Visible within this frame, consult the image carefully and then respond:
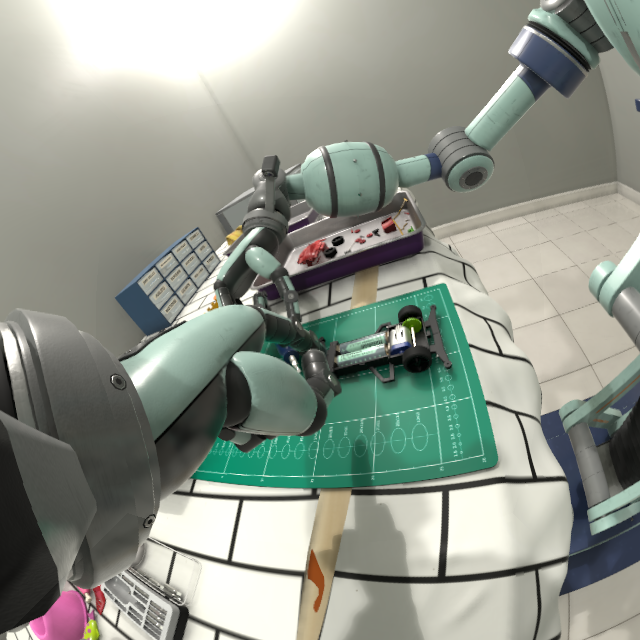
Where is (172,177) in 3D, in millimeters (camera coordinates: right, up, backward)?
(-635, 613, -1009)

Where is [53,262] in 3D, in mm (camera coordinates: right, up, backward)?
(-709, 153, -513)

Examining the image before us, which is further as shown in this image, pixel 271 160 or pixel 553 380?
pixel 553 380

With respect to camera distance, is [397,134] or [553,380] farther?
[397,134]

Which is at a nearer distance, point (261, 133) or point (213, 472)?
point (213, 472)

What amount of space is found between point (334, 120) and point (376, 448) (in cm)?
185.3

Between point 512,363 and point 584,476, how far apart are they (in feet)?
1.145

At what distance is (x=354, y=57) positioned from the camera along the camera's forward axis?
1.186 meters

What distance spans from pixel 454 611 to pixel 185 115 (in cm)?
182.5

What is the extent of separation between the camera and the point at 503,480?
0.138 m

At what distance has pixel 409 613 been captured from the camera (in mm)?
96

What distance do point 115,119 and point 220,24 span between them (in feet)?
3.874

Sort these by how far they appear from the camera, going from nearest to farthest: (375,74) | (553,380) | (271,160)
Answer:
(271,160), (553,380), (375,74)

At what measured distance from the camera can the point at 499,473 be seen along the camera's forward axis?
0.142 metres

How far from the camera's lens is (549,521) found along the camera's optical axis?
113 mm

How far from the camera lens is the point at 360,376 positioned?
0.266 m

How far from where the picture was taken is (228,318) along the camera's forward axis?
4.17 inches

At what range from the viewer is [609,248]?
994mm

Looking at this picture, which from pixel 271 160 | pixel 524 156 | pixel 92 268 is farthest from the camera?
pixel 524 156

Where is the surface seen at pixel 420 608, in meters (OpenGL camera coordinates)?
(0.058, -0.166, -0.096)

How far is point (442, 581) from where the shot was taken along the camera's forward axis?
10.5cm

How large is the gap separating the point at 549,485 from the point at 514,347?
0.151 metres

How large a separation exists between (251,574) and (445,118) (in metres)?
2.054
